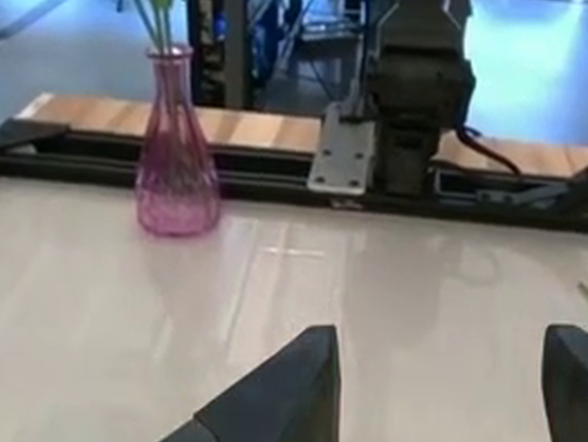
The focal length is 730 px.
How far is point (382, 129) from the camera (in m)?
0.630
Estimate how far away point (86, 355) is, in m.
0.464
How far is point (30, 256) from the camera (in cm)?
54.6
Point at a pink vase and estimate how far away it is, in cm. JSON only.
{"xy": [176, 182], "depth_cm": 56.8}
